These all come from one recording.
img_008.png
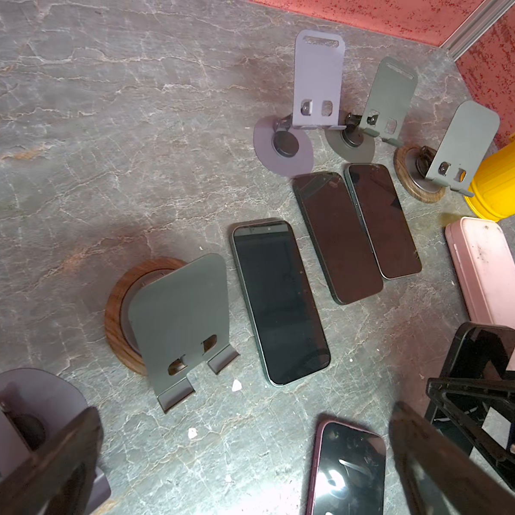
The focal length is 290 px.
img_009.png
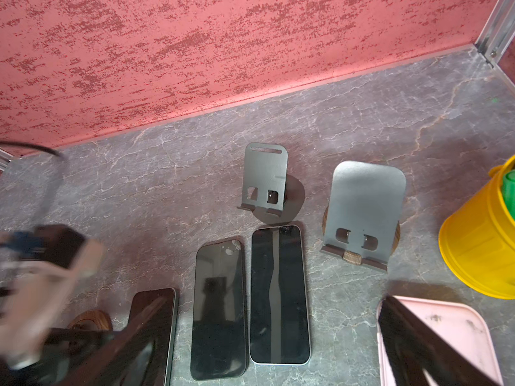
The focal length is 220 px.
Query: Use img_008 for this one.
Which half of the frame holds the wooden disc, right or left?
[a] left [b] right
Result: a
